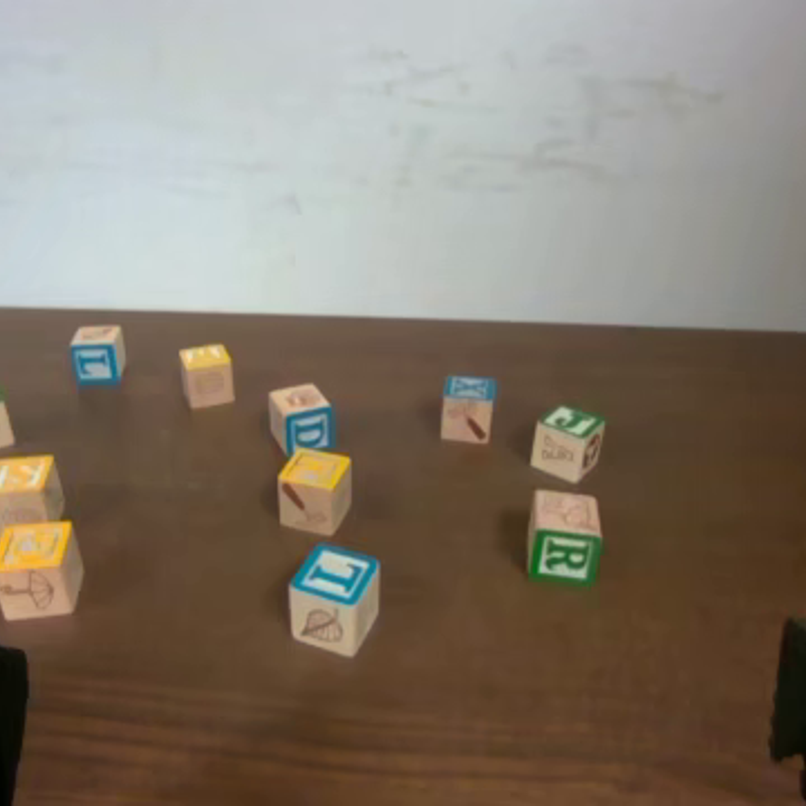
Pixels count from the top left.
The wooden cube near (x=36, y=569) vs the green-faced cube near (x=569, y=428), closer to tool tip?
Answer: the wooden cube
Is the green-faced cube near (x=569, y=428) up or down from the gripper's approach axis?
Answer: down
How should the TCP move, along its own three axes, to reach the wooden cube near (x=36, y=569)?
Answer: 0.142 m left, then 0.127 m down, then 0.183 m forward
